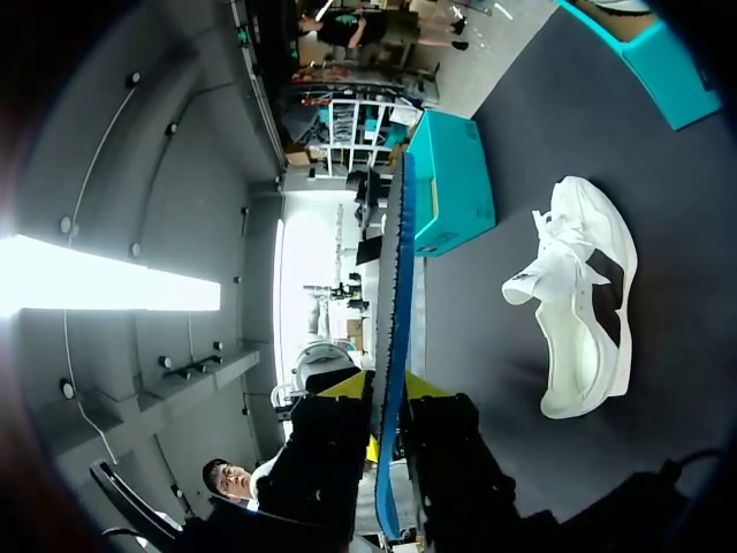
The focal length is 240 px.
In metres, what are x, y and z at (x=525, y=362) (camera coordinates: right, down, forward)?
(0.253, 0.143, 0.373)

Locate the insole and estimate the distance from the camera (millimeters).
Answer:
(401, 288), 70 millimeters

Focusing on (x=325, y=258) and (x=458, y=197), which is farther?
(x=325, y=258)

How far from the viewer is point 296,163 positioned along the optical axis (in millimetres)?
4373

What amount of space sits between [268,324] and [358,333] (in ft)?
5.988

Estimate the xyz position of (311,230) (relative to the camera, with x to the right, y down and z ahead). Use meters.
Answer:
(-1.481, -1.037, 4.543)

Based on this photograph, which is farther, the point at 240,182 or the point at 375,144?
the point at 240,182

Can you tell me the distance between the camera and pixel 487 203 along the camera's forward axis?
47.5 centimetres

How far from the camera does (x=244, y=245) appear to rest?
4407 millimetres

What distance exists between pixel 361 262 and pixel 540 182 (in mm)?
1398

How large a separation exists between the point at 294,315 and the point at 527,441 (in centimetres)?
461.9

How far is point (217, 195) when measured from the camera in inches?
125.01

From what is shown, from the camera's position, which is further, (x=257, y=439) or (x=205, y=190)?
(x=257, y=439)

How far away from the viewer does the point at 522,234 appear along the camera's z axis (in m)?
0.393

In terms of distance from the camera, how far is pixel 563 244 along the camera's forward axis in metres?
0.201

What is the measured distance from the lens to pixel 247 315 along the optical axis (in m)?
4.315

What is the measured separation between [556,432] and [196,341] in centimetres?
398.3

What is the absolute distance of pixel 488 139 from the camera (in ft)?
1.510
